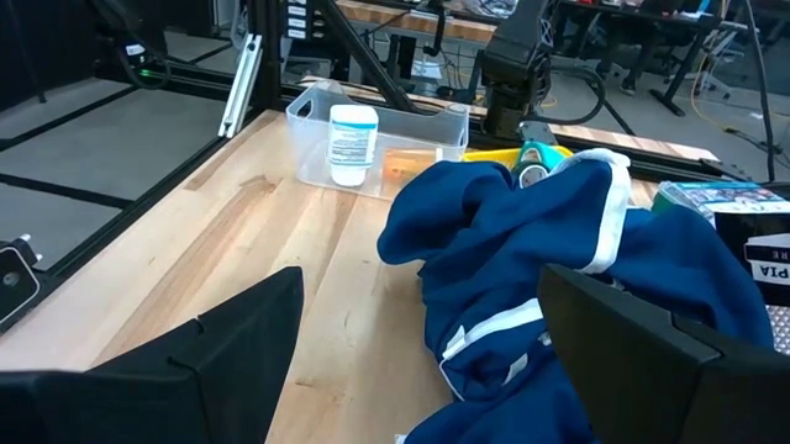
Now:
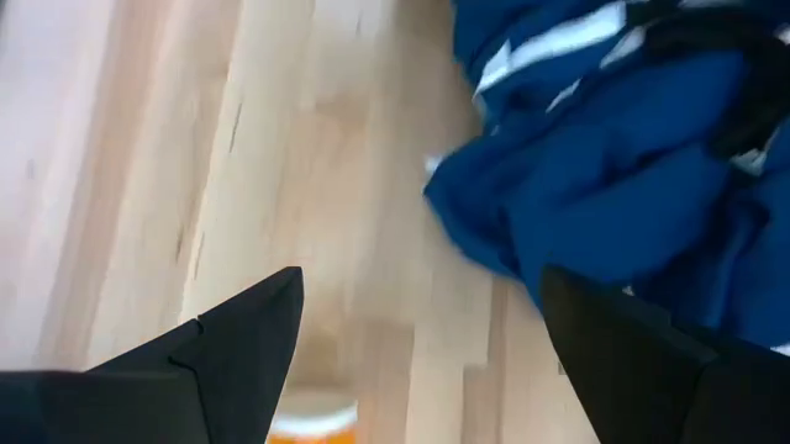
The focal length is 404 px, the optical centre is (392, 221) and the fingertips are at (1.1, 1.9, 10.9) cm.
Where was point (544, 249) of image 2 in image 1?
out of view
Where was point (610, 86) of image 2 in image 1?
[550, 360]
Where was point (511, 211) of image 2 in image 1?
out of view
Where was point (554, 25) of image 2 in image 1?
[496, 313]
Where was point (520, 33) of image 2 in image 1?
[471, 316]
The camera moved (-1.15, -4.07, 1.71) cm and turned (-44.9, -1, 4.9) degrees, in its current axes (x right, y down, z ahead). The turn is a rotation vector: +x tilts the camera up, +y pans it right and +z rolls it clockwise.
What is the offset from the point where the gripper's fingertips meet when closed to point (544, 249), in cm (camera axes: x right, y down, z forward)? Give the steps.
In image 1: out of view, so can't triangulate
Depth by eye ≈ 18.4 cm
Right of the camera = (x − centre x) × depth / focal length = (544 − 392) × 18.4 / 404 = 6.9 cm
Down from the camera = (y − centre y) × depth / focal length = (249 − 221) × 18.4 / 404 = 1.3 cm
Offset = (right, down, depth) − fingertips = (6.9, 1.3, 18.4) − (1.1, 1.9, 10.9) = (5.8, -0.6, 7.5) cm
Between the fingers? no
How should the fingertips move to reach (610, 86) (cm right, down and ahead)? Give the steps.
In image 1: (550, 360)
Lens distortion: small
Without the rotation = (550, 360) rotated by (44.9, 1, -4.9) degrees = (566, 8)
Parallax in y = 8 − 86 = -78 px
Pixels from centre = 8 − 221 = -213 px
Depth = (focal length × move down − pixels from centre × move ahead) / parallax = (404 × (-4.07) − (-213) × 1.71) / (-78) = (-1644.28 − (-364.23)) / (-78) = -1280.05 / (-78) = 16.4 cm
Right of the camera = (x − centre x) × depth / focal length = (610 − 392) × 16.4 / 404 = 8.8 cm
Down from the camera = (y − centre y) × depth / focal length = (86 − 221) × 16.4 / 404 = -5.5 cm
Offset = (right, down, depth) − fingertips = (8.8, -5.5, 16.4) − (1.1, 1.9, 10.9) = (7.7, -7.4, 5.5) cm
Between the fingers? no
